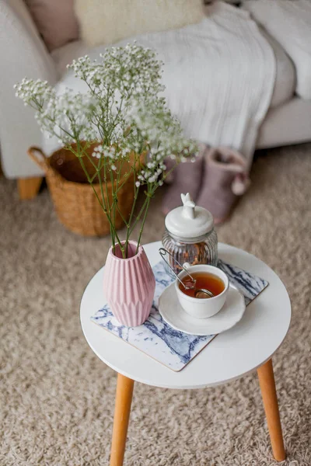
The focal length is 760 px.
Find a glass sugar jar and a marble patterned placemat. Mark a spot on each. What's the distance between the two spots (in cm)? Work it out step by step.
Glass sugar jar: at (190, 235), depth ≈ 139.2 cm
Marble patterned placemat: at (162, 332), depth ≈ 135.7 cm
Difference across the image ≈ 17.8 cm
Depth difference = 139.2 - 135.7 = 3.5 cm
Total distance = √(difference across the image² + depth difference²) = √(17.8² + 3.5²) = 18.1 cm
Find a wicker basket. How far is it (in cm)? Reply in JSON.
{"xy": [81, 192], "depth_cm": 195.5}
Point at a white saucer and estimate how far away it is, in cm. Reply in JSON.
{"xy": [201, 324], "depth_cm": 134.5}
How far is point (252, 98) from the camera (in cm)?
211.8
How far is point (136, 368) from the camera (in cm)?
130.1
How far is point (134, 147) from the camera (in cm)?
122.7
